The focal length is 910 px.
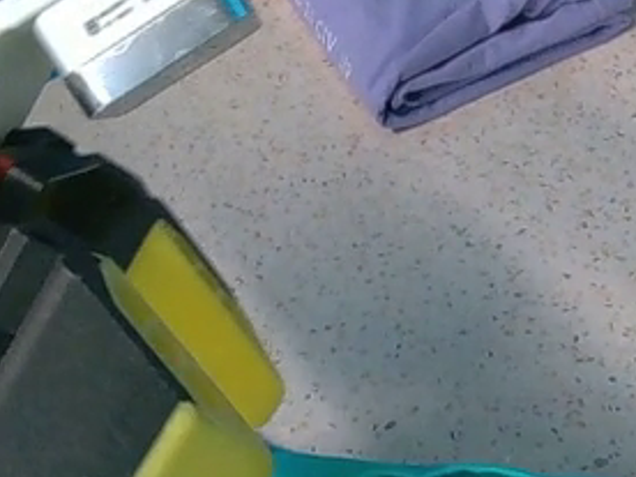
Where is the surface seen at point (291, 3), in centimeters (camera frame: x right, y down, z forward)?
(-1.7, -15.3, 61.1)

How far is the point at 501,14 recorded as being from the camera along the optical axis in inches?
19.33

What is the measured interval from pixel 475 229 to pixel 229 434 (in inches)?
10.66

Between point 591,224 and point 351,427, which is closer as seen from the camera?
point 351,427

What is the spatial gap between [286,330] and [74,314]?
0.824 feet

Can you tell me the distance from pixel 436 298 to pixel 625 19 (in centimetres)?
21.4

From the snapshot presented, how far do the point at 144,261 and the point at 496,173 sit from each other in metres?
0.254

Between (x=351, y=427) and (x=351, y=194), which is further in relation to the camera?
(x=351, y=194)

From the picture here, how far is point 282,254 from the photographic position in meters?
0.456

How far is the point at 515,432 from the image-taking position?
13.76 inches

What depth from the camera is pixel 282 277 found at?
44.5cm

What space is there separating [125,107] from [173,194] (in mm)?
314

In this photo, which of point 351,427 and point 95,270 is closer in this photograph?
point 95,270

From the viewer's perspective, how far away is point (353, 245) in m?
0.449

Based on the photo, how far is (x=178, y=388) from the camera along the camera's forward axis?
0.583ft

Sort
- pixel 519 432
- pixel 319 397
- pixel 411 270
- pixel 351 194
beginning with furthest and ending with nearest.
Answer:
pixel 351 194 → pixel 411 270 → pixel 319 397 → pixel 519 432

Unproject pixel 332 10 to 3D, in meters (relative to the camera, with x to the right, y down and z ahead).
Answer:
(0.009, -0.134, 0.549)

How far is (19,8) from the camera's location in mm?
190

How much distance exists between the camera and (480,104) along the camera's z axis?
0.502 m

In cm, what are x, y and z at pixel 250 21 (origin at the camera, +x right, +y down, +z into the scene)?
(-1.5, -4.7, 20.2)

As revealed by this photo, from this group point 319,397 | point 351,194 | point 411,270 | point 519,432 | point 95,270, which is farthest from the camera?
point 351,194

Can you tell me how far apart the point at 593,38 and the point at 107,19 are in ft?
1.244

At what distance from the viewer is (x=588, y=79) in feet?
1.618
